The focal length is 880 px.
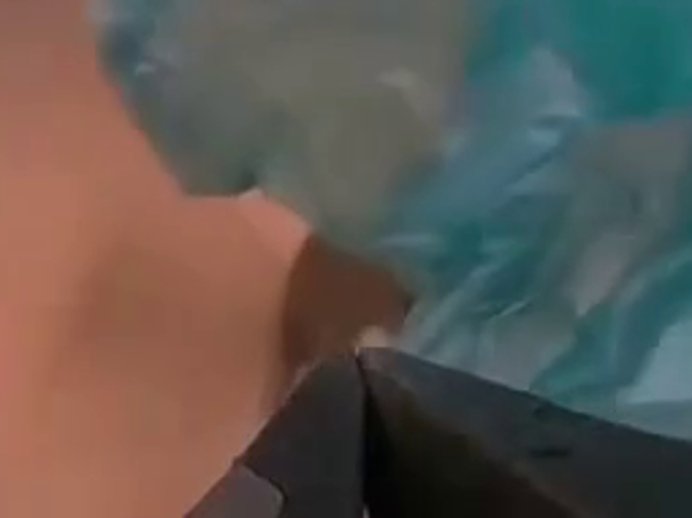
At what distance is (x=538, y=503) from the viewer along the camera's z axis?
6.2cm

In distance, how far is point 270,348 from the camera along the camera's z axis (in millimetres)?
396

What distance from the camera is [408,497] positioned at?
0.073 metres

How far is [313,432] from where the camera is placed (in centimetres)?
8.3

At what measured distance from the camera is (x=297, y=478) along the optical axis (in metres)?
0.073

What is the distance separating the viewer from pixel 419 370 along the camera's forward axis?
0.099 m

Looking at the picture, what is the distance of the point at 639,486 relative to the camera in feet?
0.201

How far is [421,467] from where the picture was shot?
0.248ft
